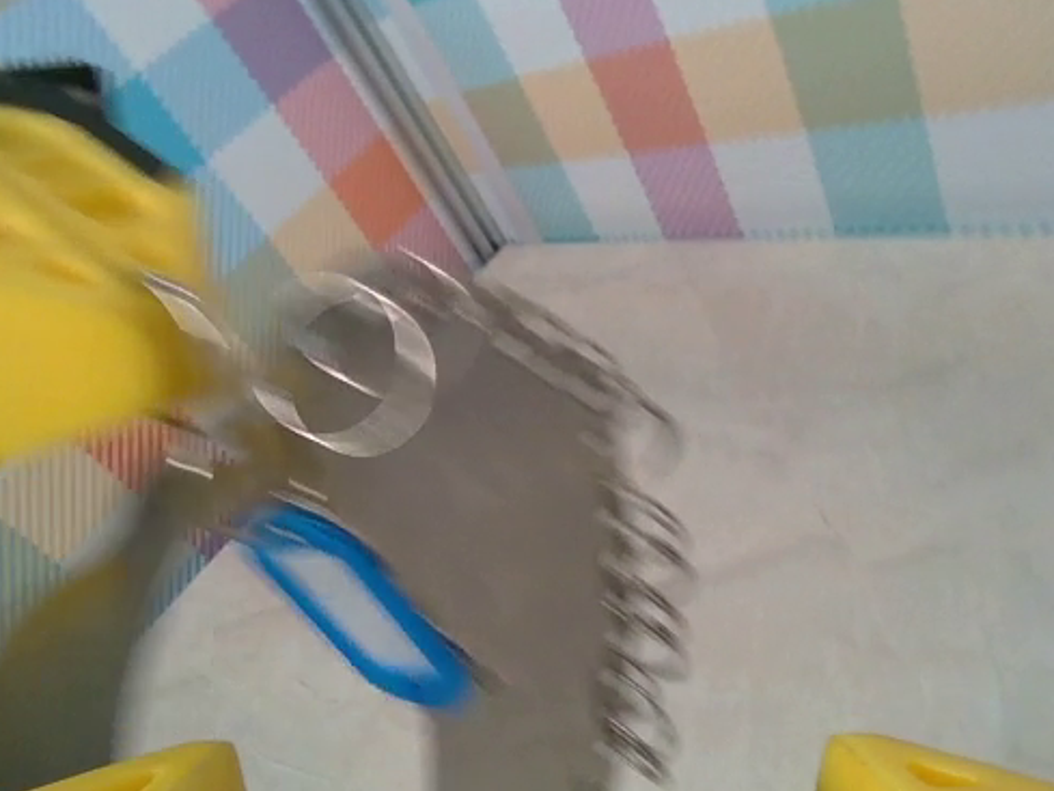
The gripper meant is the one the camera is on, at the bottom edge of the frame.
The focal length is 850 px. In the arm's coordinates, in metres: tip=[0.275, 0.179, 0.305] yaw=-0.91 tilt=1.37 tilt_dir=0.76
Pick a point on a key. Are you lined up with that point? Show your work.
Key: pixel (352, 384)
Going straight down, the gripper lands: below the image
Gap right in the image ≈ -0.013 m
Gap up in the image ≈ 0.050 m
Image right, in the arm's axes = (cos(yaw), sin(yaw)) = (cos(-0.91), sin(-0.91)) = (0.614, -0.790)
Image up, in the arm's axes = (-sin(yaw), cos(yaw)) = (0.790, 0.614)
Move = gap right · image right + gap up · image up = -0.013 · (0.614, -0.790) + 0.050 · (0.790, 0.614) = (0.032, 0.041) m
New position = tip + move = (0.275, 0.179) + (0.032, 0.041) = (0.307, 0.220) m
Distance to move = √(0.032² + 0.041²) = 0.052 m
Lined up (within 0.02 m)? 0.052 ≥ 0.02, so no
